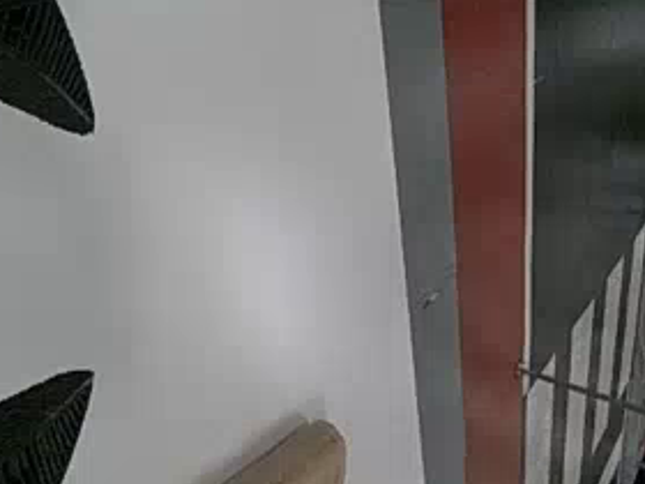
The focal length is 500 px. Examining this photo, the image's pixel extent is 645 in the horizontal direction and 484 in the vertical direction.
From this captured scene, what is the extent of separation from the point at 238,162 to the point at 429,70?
182.6 cm

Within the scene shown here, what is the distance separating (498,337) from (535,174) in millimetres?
1001

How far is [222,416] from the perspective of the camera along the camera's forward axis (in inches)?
15.49

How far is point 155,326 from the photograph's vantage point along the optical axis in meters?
0.337

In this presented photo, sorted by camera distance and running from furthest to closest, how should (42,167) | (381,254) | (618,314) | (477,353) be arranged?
(618,314)
(477,353)
(381,254)
(42,167)

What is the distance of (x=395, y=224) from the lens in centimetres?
52.3

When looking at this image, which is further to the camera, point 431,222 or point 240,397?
point 431,222

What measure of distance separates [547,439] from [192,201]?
4.686m

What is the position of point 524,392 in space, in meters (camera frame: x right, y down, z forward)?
(1.405, 1.062, 3.568)

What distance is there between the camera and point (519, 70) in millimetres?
2664

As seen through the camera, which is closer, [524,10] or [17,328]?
[17,328]

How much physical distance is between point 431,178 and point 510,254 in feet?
3.517

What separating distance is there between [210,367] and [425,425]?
7.669 ft

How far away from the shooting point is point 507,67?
2.549 metres

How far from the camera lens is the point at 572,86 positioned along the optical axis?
10.927ft

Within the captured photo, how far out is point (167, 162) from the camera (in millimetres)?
325

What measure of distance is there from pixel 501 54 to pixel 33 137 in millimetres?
2567

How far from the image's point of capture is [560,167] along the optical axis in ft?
11.175

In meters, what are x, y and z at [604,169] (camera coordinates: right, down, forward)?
(2.296, -0.590, 4.232)

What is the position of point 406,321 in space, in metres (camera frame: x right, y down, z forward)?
(0.094, 0.090, 0.571)

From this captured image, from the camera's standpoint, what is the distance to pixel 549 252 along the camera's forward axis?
11.499 feet

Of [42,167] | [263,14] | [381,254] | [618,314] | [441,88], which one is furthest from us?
[618,314]

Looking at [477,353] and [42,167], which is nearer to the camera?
[42,167]
